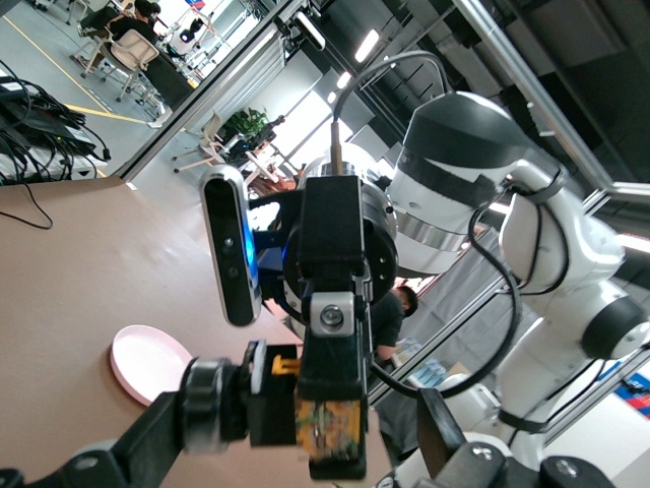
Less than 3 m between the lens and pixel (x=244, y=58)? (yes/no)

Yes

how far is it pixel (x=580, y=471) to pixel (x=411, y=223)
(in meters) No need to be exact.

That's roughly 0.28 m.

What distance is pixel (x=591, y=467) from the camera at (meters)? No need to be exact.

It's 0.09 m away.

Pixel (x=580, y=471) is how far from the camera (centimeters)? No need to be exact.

The depth is 9 cm.

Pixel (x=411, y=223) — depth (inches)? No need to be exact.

14 in.

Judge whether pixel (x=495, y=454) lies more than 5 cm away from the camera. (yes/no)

Yes

